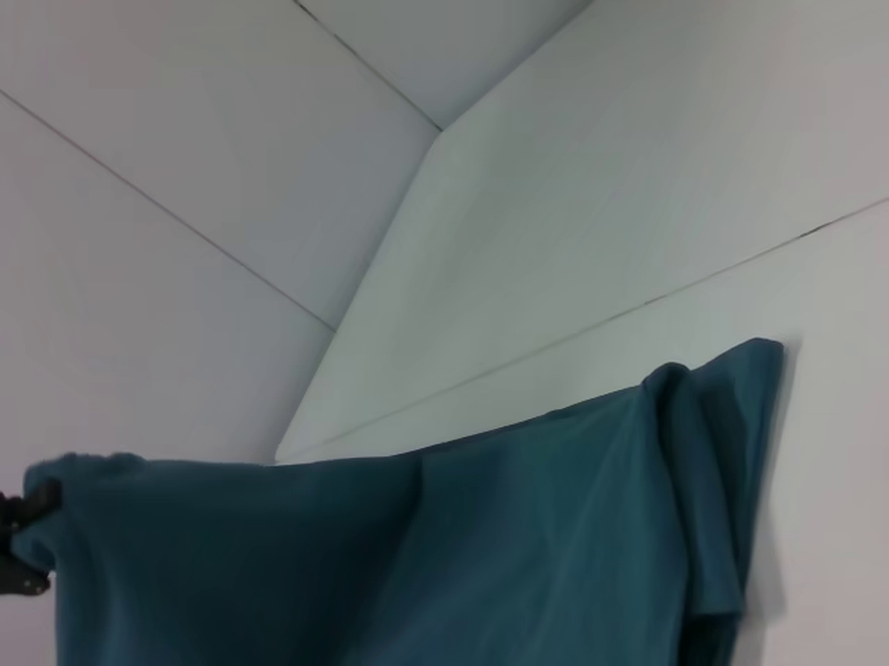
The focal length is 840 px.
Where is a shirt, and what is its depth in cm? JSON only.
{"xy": [529, 541], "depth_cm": 46.2}
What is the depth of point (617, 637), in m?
0.368
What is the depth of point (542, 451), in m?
0.505
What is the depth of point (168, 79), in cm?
106.0
